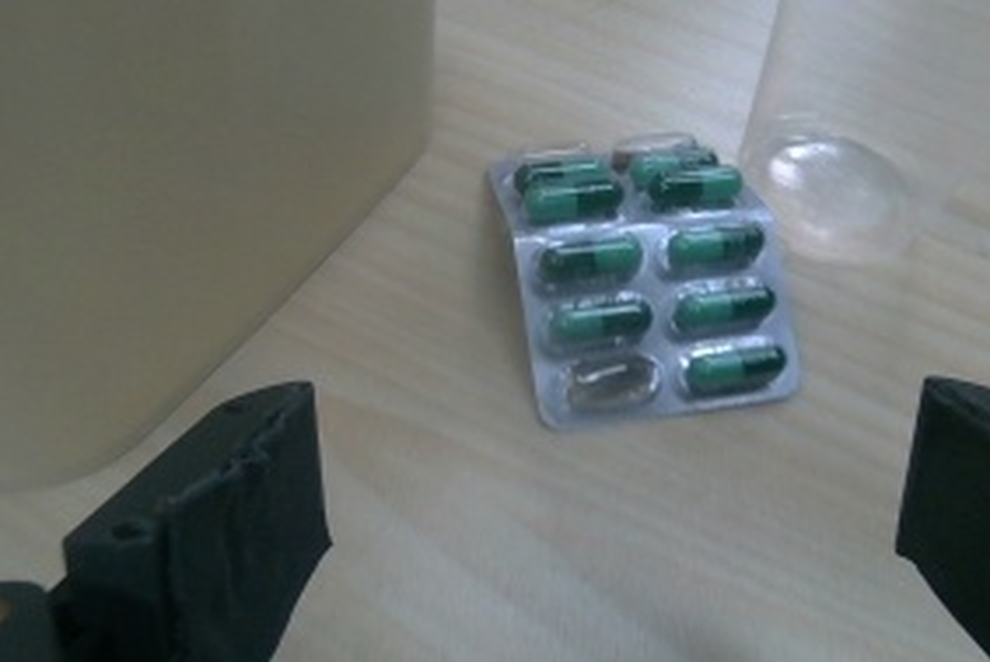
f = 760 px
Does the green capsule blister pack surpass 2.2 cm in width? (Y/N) Y
